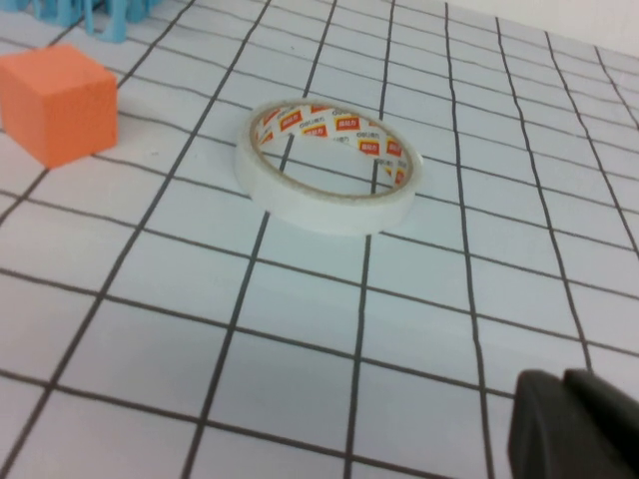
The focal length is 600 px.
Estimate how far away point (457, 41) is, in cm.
53.7
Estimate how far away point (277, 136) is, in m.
0.35
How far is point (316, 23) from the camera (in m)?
0.49
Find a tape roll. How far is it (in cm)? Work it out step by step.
Pixel: (318, 210)
Edges: (241, 132), (411, 201)
Size in the image = √((411 − 241)² + (201 − 132)²) = 183 px
True size ≈ 9.5 cm
Distance from the camera = focal length × true size / size in the image = 600 × 9.5 / 183 = 31.1 cm
